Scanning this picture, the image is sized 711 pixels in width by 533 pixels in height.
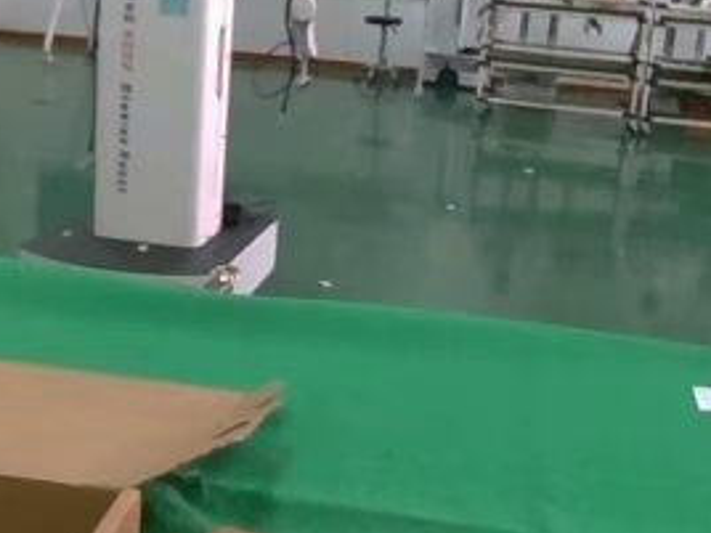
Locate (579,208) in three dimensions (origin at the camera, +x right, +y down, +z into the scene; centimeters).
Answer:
(94.4, -24.7, 439.2)

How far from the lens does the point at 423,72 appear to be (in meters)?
6.576

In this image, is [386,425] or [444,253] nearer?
[386,425]

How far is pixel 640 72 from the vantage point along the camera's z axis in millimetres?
5953

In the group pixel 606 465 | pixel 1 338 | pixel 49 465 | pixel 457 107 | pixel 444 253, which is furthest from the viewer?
pixel 457 107

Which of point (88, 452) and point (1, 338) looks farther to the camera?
point (1, 338)

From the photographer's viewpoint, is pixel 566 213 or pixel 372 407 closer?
pixel 372 407

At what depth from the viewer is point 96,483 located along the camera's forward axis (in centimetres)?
46.0

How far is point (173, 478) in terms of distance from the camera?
54.7cm

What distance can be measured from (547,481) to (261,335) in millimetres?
260

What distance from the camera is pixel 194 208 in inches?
104.36

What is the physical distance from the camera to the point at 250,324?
785 mm

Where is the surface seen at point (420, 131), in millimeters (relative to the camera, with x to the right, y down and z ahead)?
(346, -723, 5546)

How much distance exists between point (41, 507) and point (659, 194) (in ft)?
14.957

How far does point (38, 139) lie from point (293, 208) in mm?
1512

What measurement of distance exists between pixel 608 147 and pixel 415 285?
8.268ft

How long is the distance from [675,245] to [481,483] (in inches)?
142.37

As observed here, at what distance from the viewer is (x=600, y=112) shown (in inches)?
244.73

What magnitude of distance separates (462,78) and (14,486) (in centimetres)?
619.0

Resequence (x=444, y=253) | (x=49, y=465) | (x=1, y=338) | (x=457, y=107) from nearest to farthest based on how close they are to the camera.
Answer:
(x=49, y=465)
(x=1, y=338)
(x=444, y=253)
(x=457, y=107)

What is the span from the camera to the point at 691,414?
687mm

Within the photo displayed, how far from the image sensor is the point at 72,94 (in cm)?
585.3

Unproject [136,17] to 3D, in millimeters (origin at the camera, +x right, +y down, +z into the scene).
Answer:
(-531, -605, 2503)
